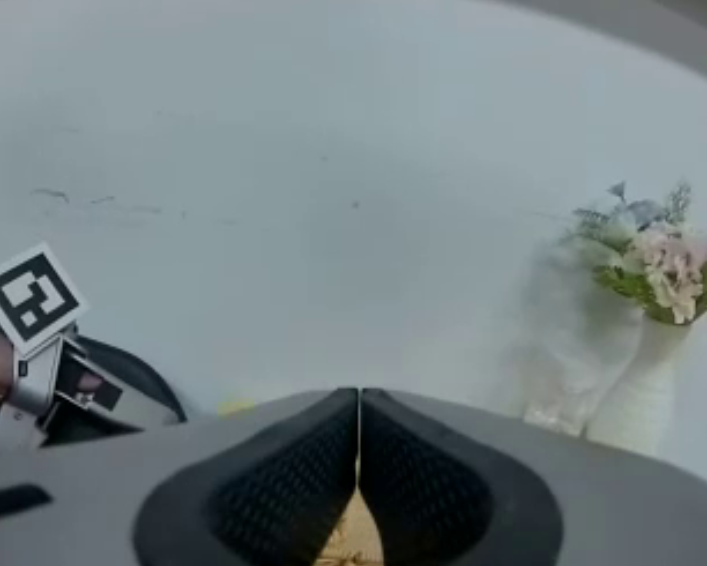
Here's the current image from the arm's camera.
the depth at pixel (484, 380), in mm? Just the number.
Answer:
467
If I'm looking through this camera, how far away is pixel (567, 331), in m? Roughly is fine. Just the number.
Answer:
0.45
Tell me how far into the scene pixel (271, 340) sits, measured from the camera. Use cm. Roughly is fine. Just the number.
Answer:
46
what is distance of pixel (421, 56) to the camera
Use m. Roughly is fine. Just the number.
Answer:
0.37
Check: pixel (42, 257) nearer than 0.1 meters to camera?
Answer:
No.
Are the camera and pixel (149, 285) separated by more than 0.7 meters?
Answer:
No.
